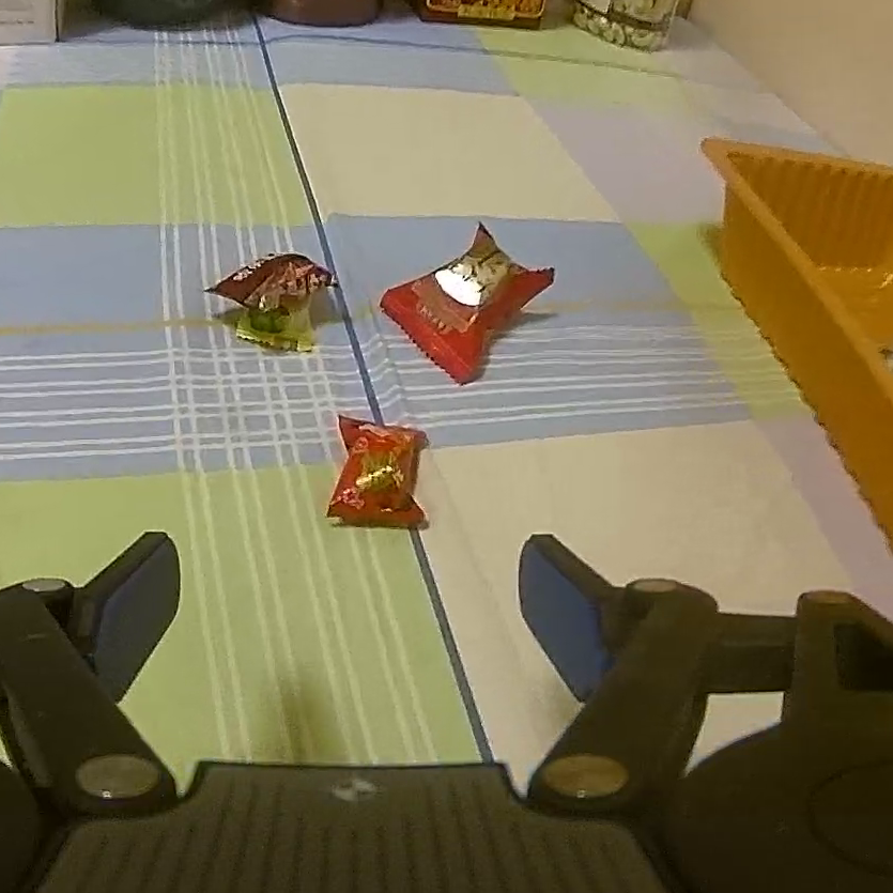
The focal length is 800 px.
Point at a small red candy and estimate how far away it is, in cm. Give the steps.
Pixel: (453, 307)
Endpoints: (419, 346), (500, 248)
Span in pixels = √((500 − 419)² + (346 − 248)²) = 127 px
Physical span ≈ 5.5 cm
Distance = focal length × physical span / span in pixels = 800 × 5.5 / 127 = 34.6 cm
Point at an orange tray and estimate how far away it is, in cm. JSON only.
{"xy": [840, 258], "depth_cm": 43.3}
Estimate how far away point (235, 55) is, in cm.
52.0
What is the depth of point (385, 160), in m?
0.445
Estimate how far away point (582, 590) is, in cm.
11.2
